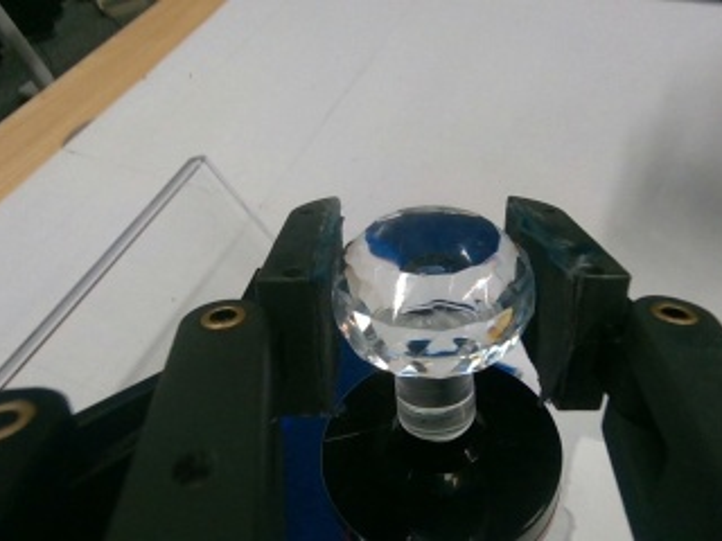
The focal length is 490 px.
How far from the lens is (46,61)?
165.6 cm

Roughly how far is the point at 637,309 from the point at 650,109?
0.27 metres

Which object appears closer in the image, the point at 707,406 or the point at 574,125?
the point at 707,406

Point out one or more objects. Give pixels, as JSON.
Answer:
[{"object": "stamp", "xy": [434, 289]}]

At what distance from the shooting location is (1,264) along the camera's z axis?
0.27 meters

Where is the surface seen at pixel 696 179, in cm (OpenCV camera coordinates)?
(17.9, -4.9, 24.8)

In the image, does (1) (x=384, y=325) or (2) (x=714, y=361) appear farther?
(1) (x=384, y=325)

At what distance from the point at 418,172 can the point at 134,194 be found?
0.540 feet

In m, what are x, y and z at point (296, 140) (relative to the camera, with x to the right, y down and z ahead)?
(-0.039, -0.079, 0.304)

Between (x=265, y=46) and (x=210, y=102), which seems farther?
(x=265, y=46)

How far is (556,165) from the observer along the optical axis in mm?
265

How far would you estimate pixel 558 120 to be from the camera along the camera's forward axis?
0.29 meters

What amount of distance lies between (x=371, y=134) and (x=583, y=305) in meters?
0.24

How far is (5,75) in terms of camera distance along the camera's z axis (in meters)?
1.62

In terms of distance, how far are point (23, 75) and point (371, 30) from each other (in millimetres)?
1682

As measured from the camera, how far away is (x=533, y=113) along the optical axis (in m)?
0.29

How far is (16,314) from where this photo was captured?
10.00 inches

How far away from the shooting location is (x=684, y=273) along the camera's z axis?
8.55 inches
